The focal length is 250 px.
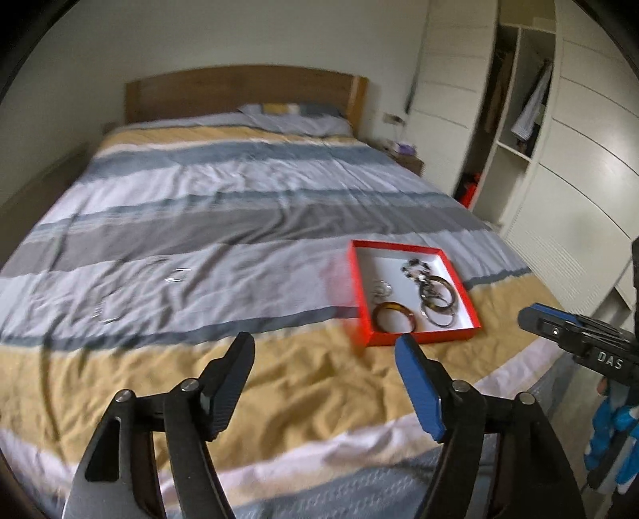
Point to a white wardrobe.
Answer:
[519,139]

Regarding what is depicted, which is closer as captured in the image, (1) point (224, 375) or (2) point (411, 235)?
(1) point (224, 375)

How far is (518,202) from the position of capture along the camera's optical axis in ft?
3.48

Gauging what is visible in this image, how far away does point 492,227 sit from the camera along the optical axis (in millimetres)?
1476

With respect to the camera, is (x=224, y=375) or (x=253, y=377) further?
(x=253, y=377)

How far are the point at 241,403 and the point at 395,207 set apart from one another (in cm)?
64.3

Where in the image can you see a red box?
[361, 288]

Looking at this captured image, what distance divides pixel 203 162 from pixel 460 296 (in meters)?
0.97

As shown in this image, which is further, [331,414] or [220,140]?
[220,140]

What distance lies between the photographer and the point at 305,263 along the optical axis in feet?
1.48

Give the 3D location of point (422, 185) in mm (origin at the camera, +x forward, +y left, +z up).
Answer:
(900, -397, 348)

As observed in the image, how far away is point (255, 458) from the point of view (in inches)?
7.54

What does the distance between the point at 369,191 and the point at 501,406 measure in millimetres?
766

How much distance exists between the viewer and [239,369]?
0.09 meters

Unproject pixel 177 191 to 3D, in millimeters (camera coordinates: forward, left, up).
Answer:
(602, 431, 237)

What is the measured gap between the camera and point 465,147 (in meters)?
1.34

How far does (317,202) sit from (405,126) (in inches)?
72.45

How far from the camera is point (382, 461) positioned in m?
0.20

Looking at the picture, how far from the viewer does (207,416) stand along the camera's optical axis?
0.06 meters
